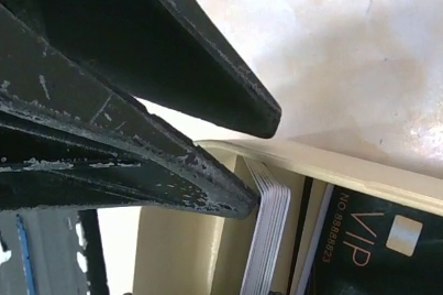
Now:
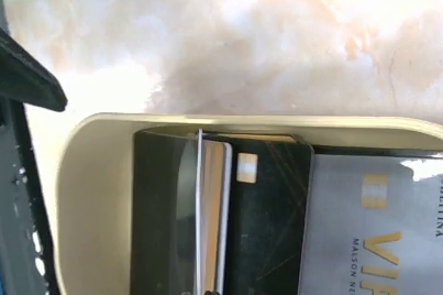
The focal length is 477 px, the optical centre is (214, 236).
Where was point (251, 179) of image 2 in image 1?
[406, 251]
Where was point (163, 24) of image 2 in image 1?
[292, 13]
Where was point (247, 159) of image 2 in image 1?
[407, 225]
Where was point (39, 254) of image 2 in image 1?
[81, 248]
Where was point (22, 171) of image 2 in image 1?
hidden
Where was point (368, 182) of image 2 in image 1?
out of view
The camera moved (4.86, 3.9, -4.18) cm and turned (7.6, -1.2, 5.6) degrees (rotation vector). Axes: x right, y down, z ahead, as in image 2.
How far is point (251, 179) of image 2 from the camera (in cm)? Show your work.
Match in image 1: (406, 251)
Lens distortion: small
Without the rotation = (406, 251) rotated by (-7.6, 1.2, -5.6) degrees = (423, 295)
Parallax in x = 423 - 251 = 172 px
Pixels from centre = 423 - 214 = 209 px
Depth = (focal length * move right - pixels from centre * move ahead) / parallax = (477 * 4.86 - 209 * (-4.18)) / 172 = (2318.22 - (-873.62)) / 172 = 3191.84 / 172 = 18.6 cm
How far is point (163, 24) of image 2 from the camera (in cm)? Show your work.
Match in image 1: (292, 13)
Lens distortion: small
Without the rotation = (292, 13) rotated by (-7.6, 1.2, -5.6) degrees = (280, 79)
Parallax in x = 280 - 163 = 117 px
Pixels from centre = 280 - 214 = 66 px
Depth = (focal length * move right - pixels from centre * move ahead) / parallax = (477 * 4.86 - 66 * (-4.18)) / 117 = (2318.22 - (-275.88)) / 117 = 2594.1 / 117 = 22.2 cm
